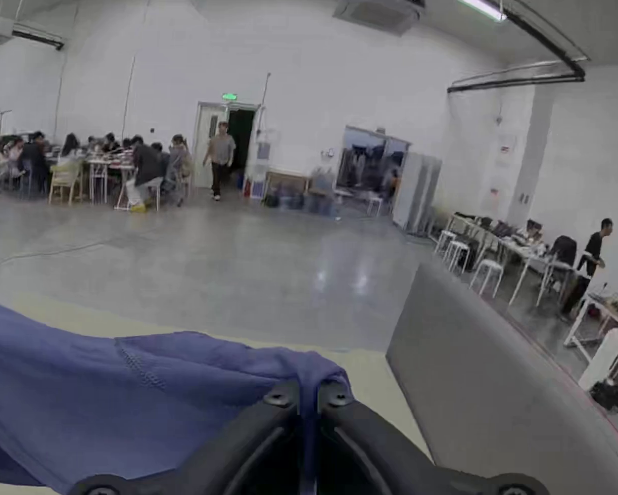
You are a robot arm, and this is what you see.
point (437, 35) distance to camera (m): 5.47
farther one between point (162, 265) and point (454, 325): point (162, 265)
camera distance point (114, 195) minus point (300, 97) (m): -1.22
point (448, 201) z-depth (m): 6.95
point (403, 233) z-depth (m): 6.18
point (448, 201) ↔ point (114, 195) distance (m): 7.79
